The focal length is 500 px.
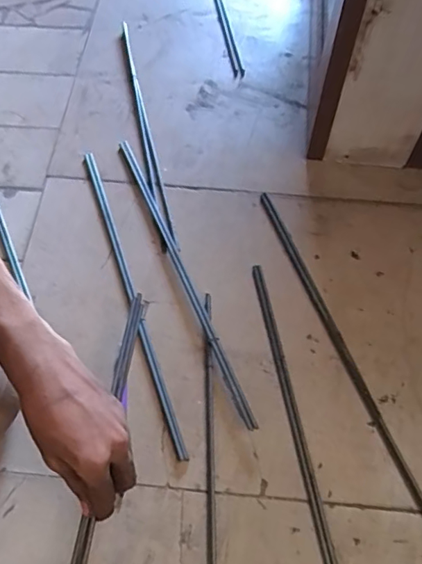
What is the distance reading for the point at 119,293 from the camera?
0.56 meters

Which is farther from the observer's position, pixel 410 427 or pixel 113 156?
pixel 113 156

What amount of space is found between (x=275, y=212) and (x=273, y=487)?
1.029 ft

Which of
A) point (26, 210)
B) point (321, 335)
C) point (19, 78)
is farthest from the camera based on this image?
point (19, 78)

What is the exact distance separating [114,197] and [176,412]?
286mm

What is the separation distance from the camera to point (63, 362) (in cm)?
39.2

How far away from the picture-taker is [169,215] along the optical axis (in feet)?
2.00

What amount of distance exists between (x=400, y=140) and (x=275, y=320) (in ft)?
0.88

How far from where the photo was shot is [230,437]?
48.2 cm

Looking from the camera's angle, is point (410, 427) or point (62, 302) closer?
point (410, 427)

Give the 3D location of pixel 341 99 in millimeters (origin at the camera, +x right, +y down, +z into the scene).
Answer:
(145, -201, 568)

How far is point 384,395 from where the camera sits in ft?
1.64

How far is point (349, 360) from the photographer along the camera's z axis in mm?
521

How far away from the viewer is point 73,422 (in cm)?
36.7

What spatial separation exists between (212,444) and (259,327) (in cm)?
13.2

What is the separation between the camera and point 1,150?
66.2 cm

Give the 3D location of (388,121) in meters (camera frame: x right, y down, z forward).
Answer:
(0.203, -0.182, 0.582)

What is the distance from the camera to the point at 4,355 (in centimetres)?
37.9

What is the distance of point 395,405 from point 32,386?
0.35 metres

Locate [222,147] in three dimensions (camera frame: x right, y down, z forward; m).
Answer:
(0.015, -0.172, 0.658)

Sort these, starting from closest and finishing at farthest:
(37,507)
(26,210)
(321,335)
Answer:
(37,507) → (321,335) → (26,210)

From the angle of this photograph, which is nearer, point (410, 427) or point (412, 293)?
point (410, 427)

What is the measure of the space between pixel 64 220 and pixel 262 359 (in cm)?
29.0
